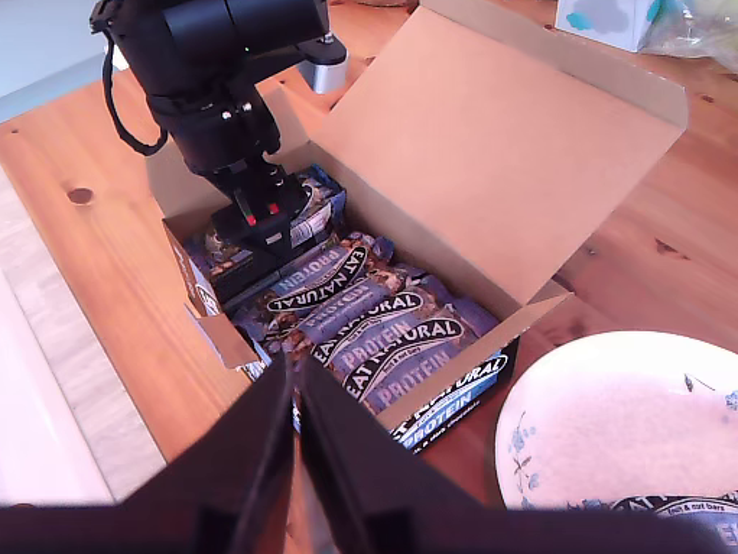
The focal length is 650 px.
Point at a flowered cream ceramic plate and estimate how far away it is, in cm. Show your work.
Location: (624, 414)
Edges: (616, 333), (616, 498)
Apparent size = 498 - 333 = 165 px
Real size ~ 10.3 cm
Distance from the camera = focal length * real size / apparent size = 650 * 10.3 / 165 = 40.6 cm
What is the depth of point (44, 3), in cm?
187.0
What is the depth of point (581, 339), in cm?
43.3
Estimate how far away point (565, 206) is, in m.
0.41
